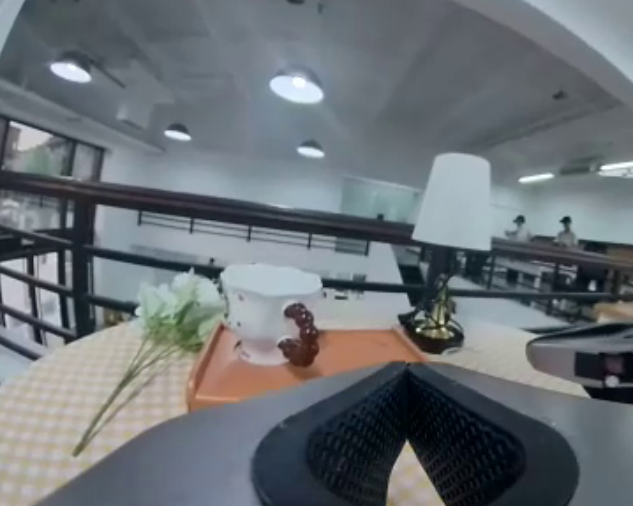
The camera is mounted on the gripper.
Operator: Is the gap between the camera and pixel [320, 319] smaller than 30 cm? Write 1 for yes and 0 for no.
Robot: 0
Operator: Am I right that pixel [198, 207] is closer to the camera than pixel [201, 238], or not? Write 1 for yes and 0 for no.
Robot: 1
Operator: Could you tell me how far apart pixel [201, 238] and pixel [320, 319] really are?
Robot: Approximately 603.4 cm
Operator: What depth would a depth sensor at the camera report for pixel [503, 245]?
Robot: Approximately 86.6 cm
Operator: Say whether pixel [200, 365] is located less than 18 cm from the camera that shot this. Write 1 for yes and 0 for no.
Robot: 0
Operator: Depth estimate for pixel [302, 256], please.
Robot: Approximately 613.4 cm
Operator: Along the viewing direction, how far away is pixel [542, 0]?
Robot: Approximately 64.4 cm
